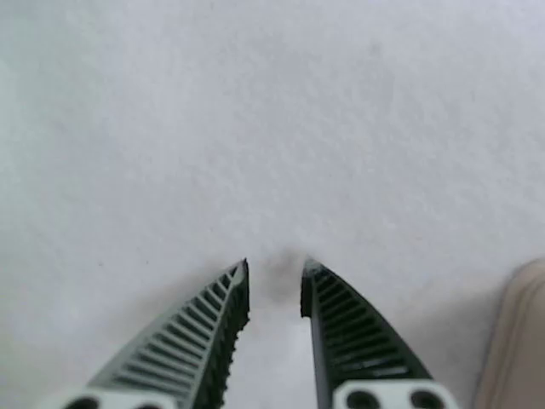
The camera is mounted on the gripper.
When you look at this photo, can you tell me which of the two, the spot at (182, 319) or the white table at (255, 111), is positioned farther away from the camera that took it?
white table at (255, 111)
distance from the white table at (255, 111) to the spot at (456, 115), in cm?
6.5
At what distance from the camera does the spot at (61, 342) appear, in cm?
14.0
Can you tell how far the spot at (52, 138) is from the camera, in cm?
13.2
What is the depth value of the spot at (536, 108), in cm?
12.2
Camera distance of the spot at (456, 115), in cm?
12.6
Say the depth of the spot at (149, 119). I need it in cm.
13.0
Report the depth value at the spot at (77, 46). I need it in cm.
12.8
